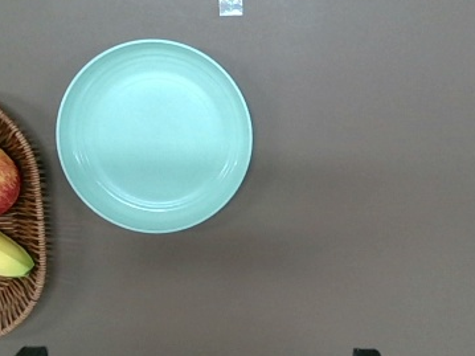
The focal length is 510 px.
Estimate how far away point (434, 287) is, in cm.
58.3
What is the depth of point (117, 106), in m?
0.529
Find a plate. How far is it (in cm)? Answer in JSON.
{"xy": [154, 135], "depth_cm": 53.6}
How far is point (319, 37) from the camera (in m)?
0.527
